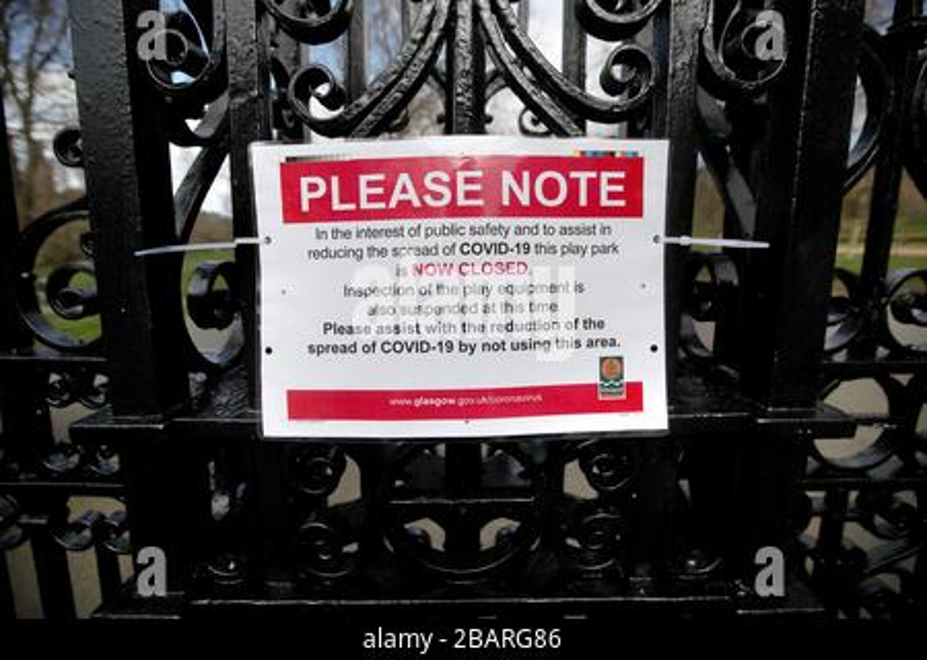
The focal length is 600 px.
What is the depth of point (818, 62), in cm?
43.4
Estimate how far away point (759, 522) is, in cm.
48.7
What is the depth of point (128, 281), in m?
0.46
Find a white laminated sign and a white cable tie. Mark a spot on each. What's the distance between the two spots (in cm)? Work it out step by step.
White laminated sign: at (462, 285), depth ≈ 44.0 cm
White cable tie: at (198, 246), depth ≈ 45.1 cm
Gap across the image ≈ 20.0 cm
Depth gap = 45.1 - 44.0 = 1.1 cm
Total distance = √(gap across the image² + depth gap²) = √(20.0² + 1.1²) = 20.0 cm
